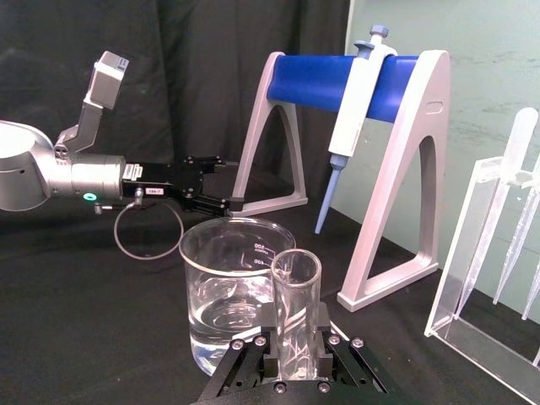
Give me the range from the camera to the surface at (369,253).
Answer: About 14.1 inches.
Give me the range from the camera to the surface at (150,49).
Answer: About 29.5 inches.
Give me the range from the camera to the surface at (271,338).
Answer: About 5.4 inches.
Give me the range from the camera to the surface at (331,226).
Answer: About 23.2 inches.
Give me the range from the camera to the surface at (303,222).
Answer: About 23.6 inches.
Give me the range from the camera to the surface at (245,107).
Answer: About 35.8 inches.
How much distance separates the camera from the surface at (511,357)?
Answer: I'd say 12.6 inches.
